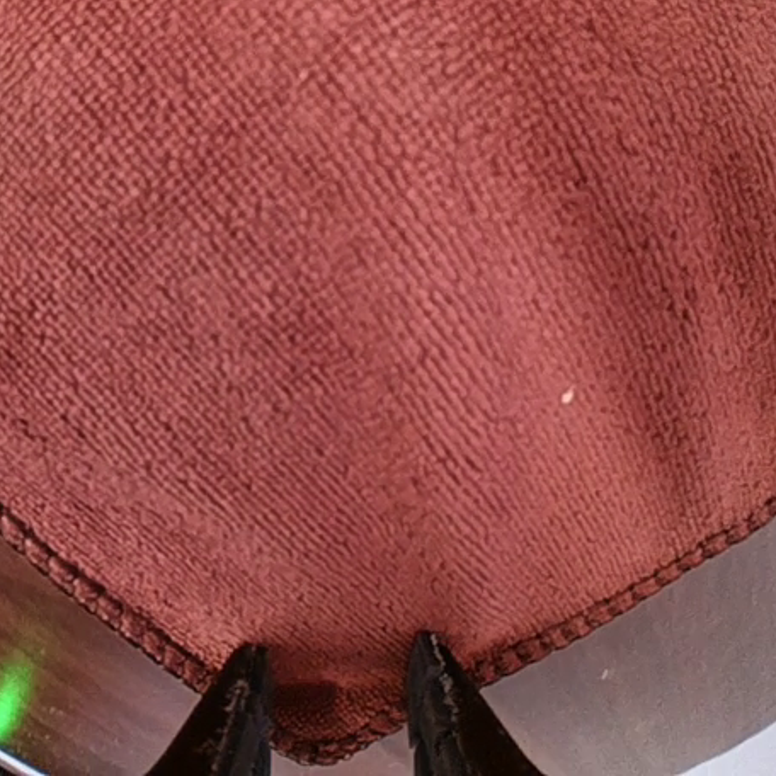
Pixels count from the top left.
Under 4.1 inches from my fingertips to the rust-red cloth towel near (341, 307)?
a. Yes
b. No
a. Yes
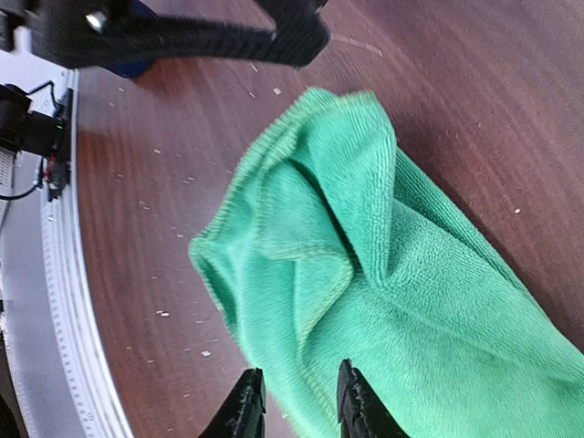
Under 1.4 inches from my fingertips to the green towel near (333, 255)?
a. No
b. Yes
a. No
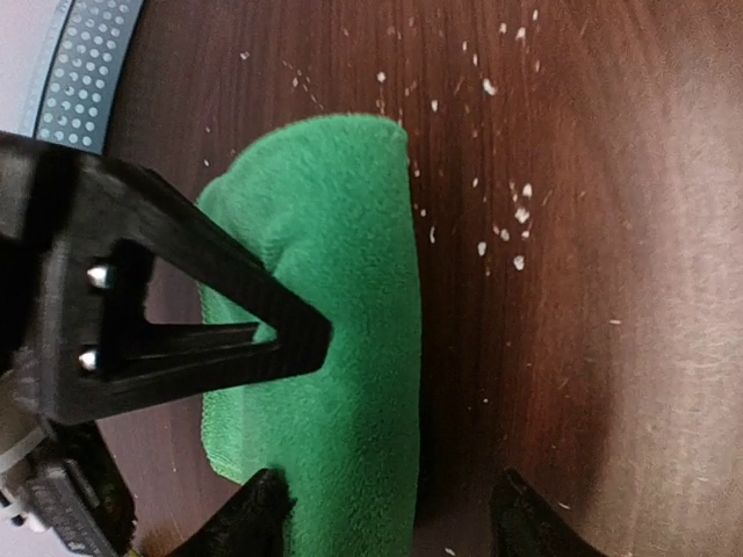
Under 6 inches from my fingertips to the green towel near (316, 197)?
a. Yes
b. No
a. Yes
